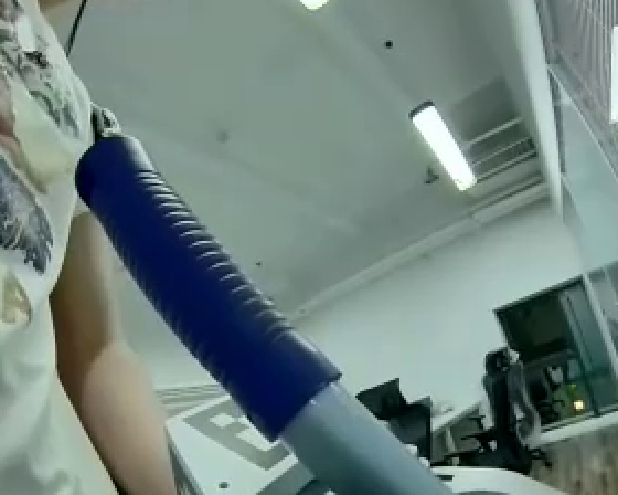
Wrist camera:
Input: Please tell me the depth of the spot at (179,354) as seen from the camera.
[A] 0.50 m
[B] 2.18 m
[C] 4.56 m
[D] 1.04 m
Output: [C]
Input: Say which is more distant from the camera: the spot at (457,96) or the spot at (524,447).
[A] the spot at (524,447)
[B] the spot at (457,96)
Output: [B]
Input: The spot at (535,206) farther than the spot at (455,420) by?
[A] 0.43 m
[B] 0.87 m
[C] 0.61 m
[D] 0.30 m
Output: [B]
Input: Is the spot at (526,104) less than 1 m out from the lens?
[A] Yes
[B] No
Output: [B]
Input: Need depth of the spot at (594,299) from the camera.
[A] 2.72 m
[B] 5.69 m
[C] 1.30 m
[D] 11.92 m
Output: [A]
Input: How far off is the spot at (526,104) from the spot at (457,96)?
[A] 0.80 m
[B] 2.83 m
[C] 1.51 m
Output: [A]
